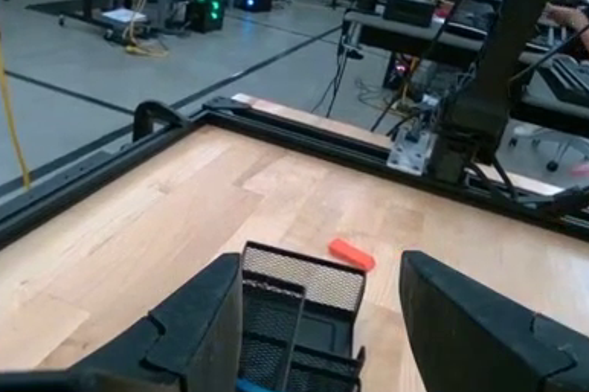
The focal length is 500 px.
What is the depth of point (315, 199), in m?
0.611
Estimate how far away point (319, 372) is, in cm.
32.3
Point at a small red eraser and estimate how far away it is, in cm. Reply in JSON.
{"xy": [342, 250], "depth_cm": 51.6}
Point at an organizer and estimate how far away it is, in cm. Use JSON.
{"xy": [301, 290], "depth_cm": 29.8}
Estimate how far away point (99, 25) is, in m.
4.313
